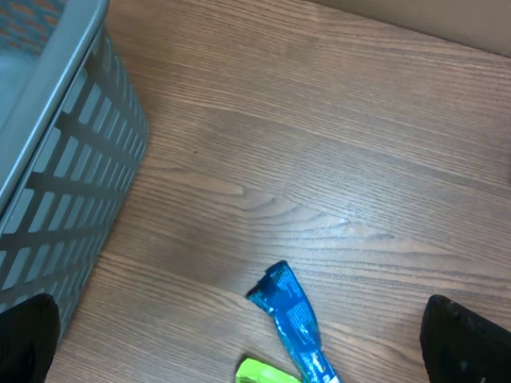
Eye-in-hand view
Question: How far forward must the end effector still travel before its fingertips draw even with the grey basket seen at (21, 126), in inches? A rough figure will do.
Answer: 3 in ahead.

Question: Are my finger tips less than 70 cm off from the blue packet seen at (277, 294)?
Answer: yes

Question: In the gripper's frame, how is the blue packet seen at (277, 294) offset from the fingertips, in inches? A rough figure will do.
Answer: In the tool frame, the offset from the fingertips to the blue packet seen at (277, 294) is 2 in to the right, 8 in down and 9 in forward.

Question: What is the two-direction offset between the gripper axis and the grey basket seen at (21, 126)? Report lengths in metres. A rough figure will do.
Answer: You'd move 0.09 m to the left and 0.03 m up.

